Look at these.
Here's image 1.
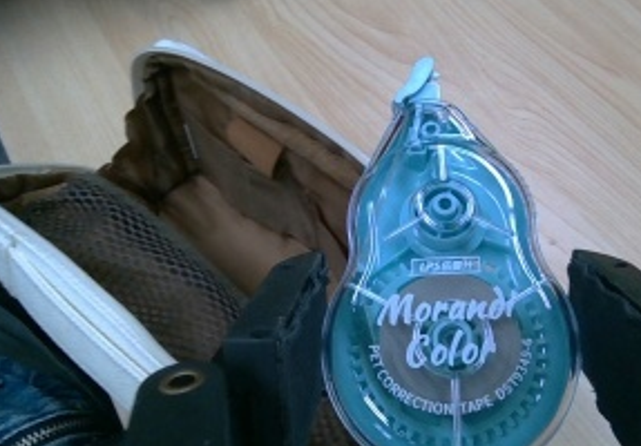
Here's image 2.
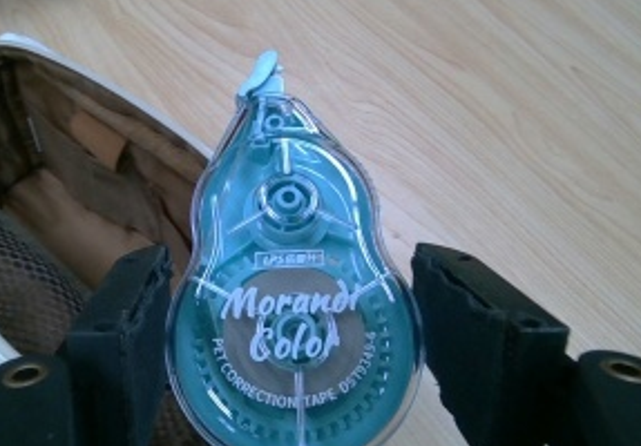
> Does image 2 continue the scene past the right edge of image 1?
yes
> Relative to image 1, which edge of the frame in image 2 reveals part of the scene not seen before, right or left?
right
